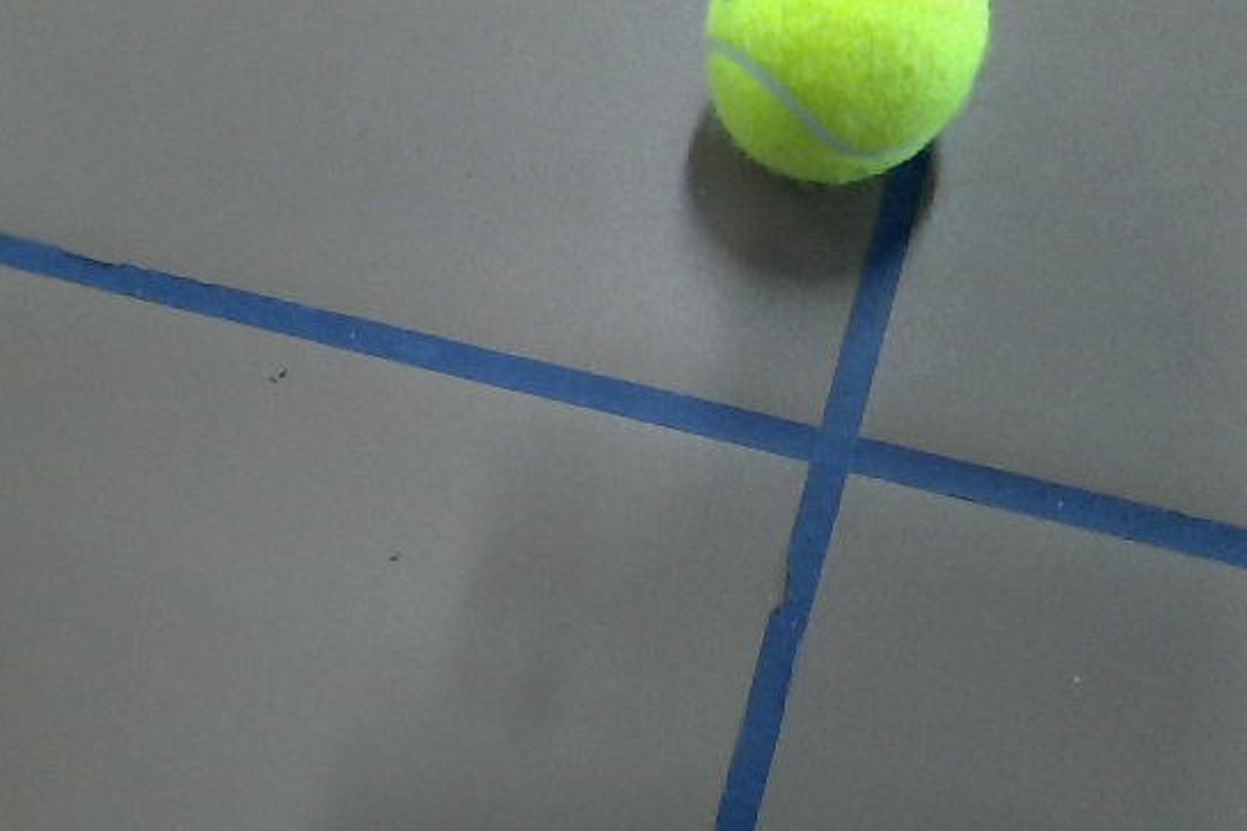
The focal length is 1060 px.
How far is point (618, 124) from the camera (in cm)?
30.8
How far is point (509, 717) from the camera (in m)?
0.292
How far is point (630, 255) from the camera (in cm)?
30.3
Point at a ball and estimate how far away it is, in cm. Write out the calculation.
Position in the image: (831, 88)
Edge pixels: (710, 90), (968, 90)
Apparent size = 968 − 710 = 258 px
Actual size ≈ 6.1 cm
Distance from the camera = focal length × actual size / apparent size = 1060 × 6.1 / 258 = 25.1 cm
